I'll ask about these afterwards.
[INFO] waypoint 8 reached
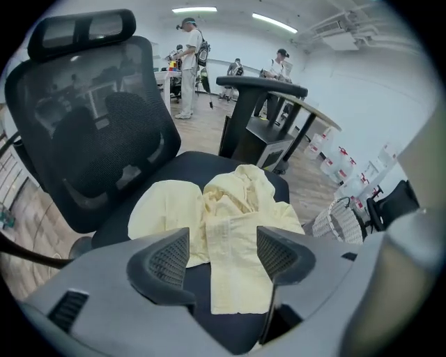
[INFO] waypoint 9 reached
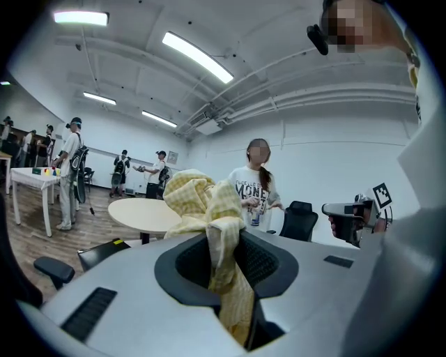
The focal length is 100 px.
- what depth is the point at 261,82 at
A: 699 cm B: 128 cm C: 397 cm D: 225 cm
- D
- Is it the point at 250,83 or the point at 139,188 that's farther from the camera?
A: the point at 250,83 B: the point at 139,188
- B
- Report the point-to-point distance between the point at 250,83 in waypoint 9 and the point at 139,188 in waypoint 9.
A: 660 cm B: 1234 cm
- A
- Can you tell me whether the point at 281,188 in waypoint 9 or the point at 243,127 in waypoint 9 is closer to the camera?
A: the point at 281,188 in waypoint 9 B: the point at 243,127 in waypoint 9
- A
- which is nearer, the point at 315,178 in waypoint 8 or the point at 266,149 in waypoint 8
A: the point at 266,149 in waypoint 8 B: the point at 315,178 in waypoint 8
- A
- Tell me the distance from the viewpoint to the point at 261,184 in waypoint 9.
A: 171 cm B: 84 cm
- B
